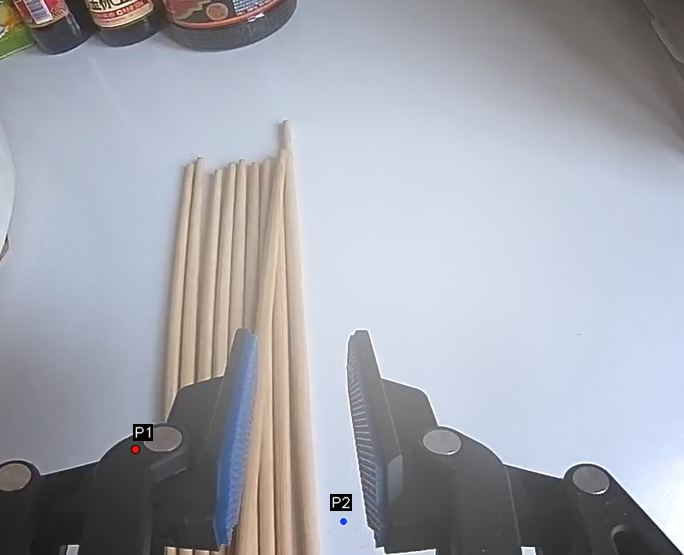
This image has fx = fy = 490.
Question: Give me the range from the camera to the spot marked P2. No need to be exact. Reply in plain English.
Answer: From the viewpoint of this photo, the spot marked P2 is 7 inches away.

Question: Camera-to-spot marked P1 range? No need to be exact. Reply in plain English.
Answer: From the viewpoint of this photo, the spot marked P1 is 3 inches away.

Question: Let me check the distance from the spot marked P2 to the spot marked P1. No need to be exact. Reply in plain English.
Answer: The distance from the spot marked P2 to the spot marked P1 is 5 inches.

